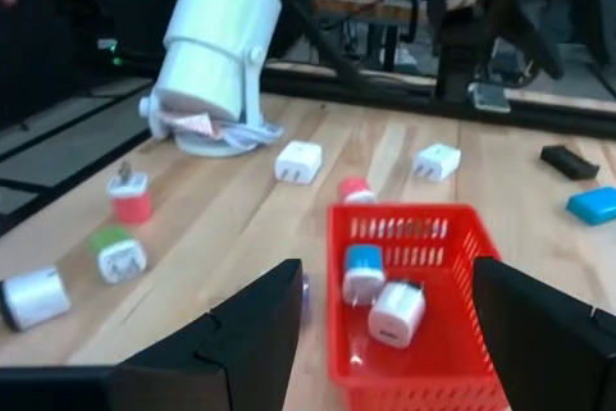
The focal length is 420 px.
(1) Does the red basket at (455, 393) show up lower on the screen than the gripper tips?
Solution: yes
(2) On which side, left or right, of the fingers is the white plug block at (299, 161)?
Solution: left
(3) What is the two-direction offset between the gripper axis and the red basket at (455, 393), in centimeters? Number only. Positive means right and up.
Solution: 3.9, -10.7
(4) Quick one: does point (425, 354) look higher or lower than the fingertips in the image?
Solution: lower
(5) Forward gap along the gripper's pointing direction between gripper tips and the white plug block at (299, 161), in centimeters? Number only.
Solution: 32.6
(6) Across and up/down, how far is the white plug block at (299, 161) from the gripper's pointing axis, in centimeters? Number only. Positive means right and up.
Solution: -7.2, -5.1
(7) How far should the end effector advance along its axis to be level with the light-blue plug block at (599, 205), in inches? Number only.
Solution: 11.6
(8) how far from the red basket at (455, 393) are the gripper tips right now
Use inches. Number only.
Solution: 5.3
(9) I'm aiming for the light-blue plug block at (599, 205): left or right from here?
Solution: right
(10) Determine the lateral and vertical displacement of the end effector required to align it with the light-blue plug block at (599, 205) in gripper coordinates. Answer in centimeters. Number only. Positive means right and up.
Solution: 23.1, -8.7
